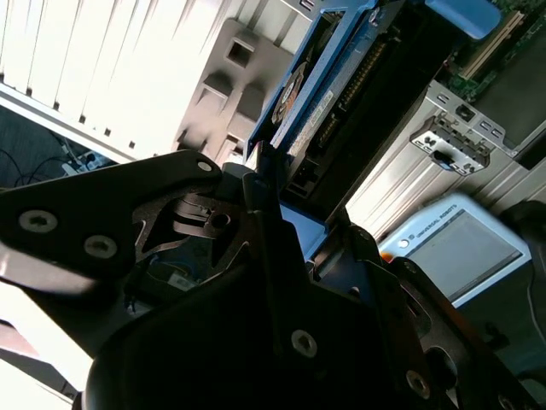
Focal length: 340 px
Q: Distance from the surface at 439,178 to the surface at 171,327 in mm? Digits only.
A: 565
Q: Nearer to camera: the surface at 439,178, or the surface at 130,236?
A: surface at 130,236
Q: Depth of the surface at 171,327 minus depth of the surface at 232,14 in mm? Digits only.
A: -365
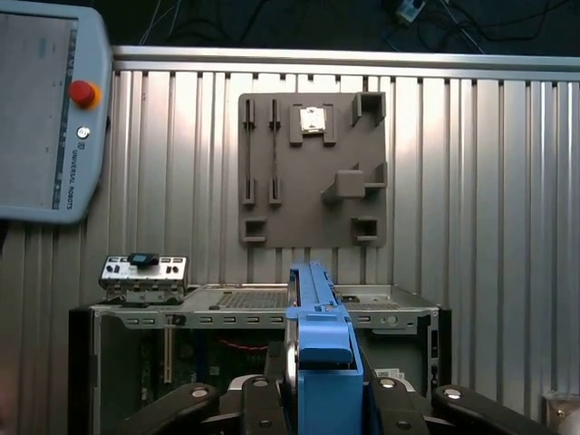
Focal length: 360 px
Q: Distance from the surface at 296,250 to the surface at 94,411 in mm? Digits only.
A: 294
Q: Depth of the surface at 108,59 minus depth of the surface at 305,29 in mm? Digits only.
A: -875
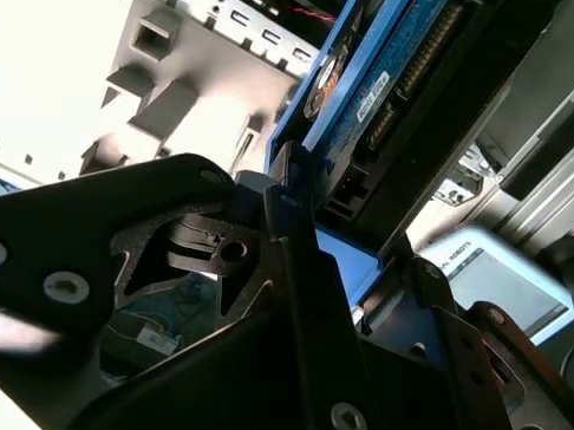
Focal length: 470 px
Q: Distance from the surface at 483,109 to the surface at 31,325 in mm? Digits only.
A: 111
